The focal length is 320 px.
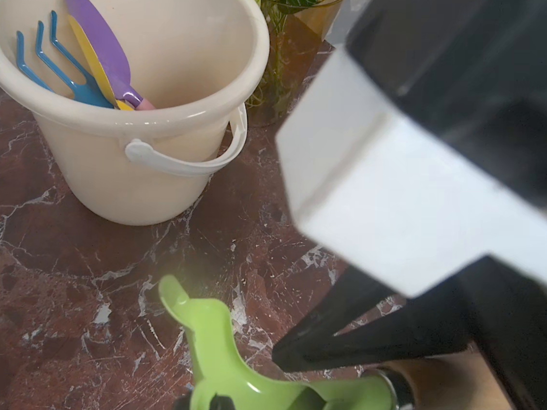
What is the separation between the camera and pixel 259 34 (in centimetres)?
27.4

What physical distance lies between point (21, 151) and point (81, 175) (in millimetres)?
163

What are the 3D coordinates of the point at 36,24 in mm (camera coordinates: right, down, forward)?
(-202, -146, 252)

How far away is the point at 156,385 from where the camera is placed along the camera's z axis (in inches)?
10.85

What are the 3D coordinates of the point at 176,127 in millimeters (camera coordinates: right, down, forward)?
(-63, -46, 203)

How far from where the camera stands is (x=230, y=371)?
109mm

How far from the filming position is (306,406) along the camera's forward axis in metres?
0.113

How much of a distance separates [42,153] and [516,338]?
17.22 inches

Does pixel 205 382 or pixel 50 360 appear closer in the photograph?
pixel 205 382

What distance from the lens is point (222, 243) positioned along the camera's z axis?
0.373 metres

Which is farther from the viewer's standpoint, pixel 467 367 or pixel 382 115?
pixel 467 367

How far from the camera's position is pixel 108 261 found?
0.317 meters

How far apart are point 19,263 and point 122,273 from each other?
0.105m

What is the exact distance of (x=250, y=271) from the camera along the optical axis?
1.205ft

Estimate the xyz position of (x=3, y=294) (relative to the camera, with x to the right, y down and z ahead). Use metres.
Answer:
(-0.262, 0.081, 0.264)

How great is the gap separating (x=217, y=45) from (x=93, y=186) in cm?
17.6

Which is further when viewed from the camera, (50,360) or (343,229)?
(50,360)

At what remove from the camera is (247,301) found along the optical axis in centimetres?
34.8

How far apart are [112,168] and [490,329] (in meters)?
0.239

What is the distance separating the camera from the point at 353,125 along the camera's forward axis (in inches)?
2.00

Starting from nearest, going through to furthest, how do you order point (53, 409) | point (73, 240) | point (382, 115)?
1. point (382, 115)
2. point (53, 409)
3. point (73, 240)

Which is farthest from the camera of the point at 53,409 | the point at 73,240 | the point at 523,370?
the point at 73,240

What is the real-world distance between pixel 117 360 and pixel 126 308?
47 millimetres
